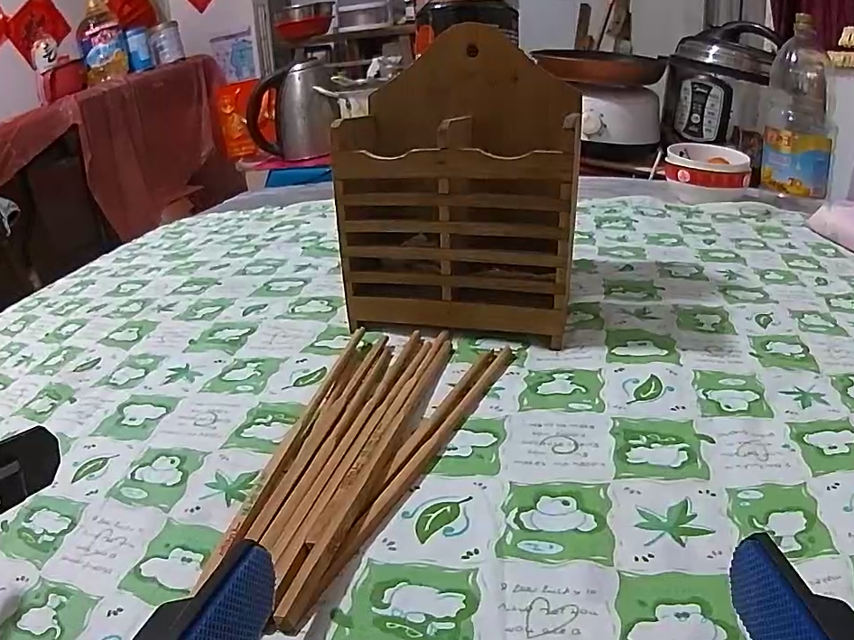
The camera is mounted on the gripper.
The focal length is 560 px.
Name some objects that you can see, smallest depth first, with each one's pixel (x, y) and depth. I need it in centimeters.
wooden chopstick: [369, 470], 22.6 cm
wooden chopstick: [284, 455], 23.9 cm
clear plastic bottle: [797, 152], 63.2 cm
red white bowl: [698, 172], 64.7 cm
white rice cooker: [719, 78], 79.1 cm
brown frying pan: [577, 67], 82.1 cm
white rice cooker: [617, 123], 86.4 cm
stainless steel kettle: [304, 116], 101.6 cm

